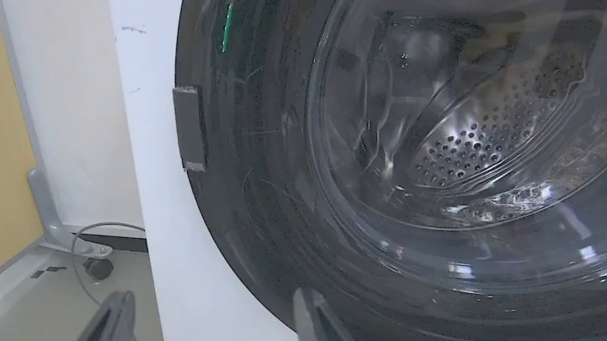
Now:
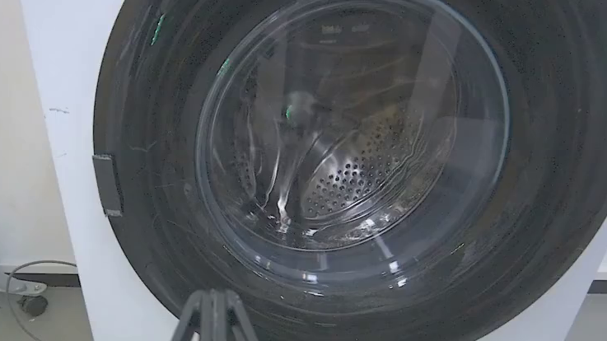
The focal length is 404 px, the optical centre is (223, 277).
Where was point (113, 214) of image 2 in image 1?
[193, 168]
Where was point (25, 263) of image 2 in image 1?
[93, 223]
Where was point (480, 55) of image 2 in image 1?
out of view
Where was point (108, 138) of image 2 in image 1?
[194, 64]
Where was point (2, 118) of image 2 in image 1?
[74, 66]
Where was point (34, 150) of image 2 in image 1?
[105, 102]
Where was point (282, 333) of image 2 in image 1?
[396, 334]
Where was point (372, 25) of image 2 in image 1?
out of view
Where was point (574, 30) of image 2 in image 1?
out of view
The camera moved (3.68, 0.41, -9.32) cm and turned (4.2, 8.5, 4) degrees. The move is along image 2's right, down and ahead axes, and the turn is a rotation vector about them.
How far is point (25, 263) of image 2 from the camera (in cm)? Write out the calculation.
Match in image 1: (93, 223)
Lens distortion: small
Without the rotation = (93, 223) rotated by (-4.2, -8.5, -4) degrees = (21, 262)
Disparity in x = 21 - 25 = -4 px, too small to triangulate
Estimated depth ≈ 113.0 cm
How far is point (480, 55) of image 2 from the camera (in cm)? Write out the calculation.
Match in image 1: out of view, so can't triangulate
Estimated depth ≈ 35.8 cm
